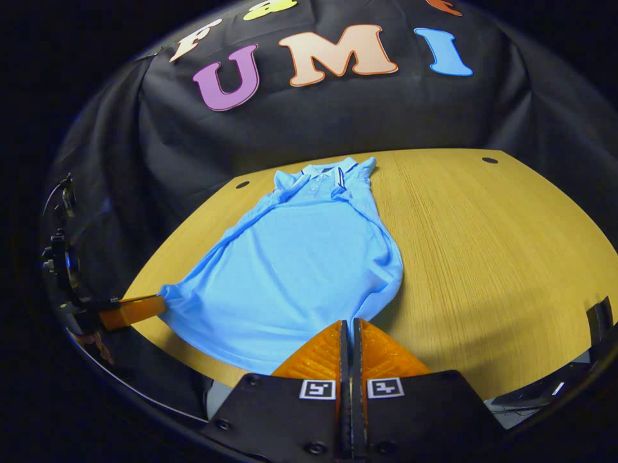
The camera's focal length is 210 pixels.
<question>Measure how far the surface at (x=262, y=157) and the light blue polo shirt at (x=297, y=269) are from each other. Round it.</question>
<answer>About 62 centimeters</answer>
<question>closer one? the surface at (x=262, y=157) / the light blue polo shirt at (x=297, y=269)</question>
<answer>The light blue polo shirt at (x=297, y=269)</answer>
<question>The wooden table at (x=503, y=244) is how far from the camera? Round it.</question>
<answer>About 19 centimeters</answer>
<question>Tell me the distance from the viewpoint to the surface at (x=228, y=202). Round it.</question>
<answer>About 58 centimeters</answer>
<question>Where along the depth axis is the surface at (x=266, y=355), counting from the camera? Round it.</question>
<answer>About 18 centimeters</answer>
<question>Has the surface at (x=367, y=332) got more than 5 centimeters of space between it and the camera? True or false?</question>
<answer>True</answer>
